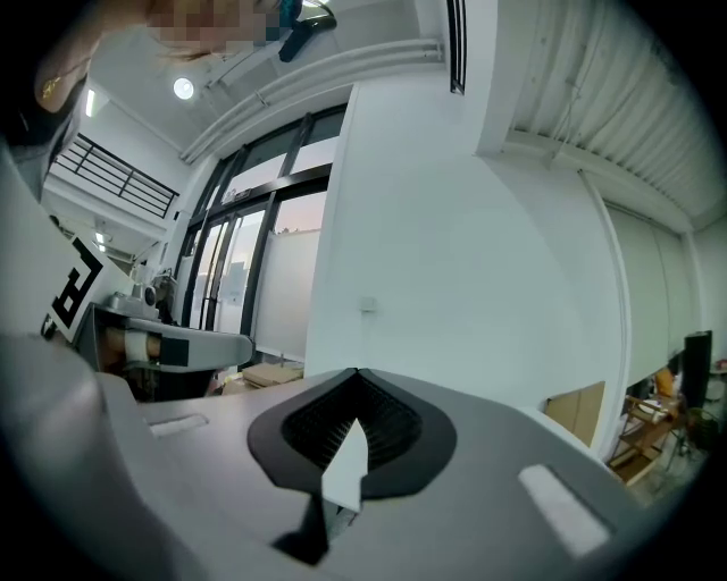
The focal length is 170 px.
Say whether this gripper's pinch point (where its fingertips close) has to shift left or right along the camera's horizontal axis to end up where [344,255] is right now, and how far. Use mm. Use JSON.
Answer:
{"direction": "left", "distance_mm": 102}

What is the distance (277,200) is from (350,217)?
4.183ft

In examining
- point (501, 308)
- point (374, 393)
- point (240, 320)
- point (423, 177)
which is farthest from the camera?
point (240, 320)

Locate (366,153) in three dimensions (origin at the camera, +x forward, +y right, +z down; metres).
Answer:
(1.176, 0.030, -1.075)

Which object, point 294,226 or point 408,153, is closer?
point 408,153

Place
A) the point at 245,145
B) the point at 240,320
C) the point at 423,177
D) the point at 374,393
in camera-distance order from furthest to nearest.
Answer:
the point at 245,145 → the point at 240,320 → the point at 423,177 → the point at 374,393

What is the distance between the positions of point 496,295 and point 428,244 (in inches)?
18.26

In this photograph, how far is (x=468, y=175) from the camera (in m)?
0.929

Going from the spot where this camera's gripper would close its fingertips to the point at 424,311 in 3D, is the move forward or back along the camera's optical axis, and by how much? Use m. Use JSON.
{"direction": "forward", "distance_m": 0.755}

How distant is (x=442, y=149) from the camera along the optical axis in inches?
39.95

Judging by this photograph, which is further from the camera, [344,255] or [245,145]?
[245,145]

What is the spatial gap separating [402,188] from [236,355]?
3.971ft

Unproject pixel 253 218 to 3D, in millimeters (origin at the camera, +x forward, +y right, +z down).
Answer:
(1866, -1364, -867)

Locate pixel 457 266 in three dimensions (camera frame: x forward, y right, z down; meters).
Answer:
(0.856, 0.511, -0.115)

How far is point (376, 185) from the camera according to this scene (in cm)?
108.6

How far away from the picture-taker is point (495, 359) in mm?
708

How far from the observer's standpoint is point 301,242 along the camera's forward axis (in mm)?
1584

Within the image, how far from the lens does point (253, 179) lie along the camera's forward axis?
211.5cm

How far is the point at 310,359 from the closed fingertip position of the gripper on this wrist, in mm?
988

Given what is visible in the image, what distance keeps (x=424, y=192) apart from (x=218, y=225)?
9.403ft

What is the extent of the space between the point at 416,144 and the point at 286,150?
215.4 cm

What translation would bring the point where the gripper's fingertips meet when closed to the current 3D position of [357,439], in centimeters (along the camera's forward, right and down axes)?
(33.5, -1.0, 43.4)

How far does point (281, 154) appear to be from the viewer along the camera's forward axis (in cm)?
212.4

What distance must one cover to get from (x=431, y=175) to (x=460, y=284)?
76.1 centimetres

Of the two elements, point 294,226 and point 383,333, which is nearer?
point 383,333

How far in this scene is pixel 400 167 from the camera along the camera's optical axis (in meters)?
1.068

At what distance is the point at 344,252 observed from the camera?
41.15 inches
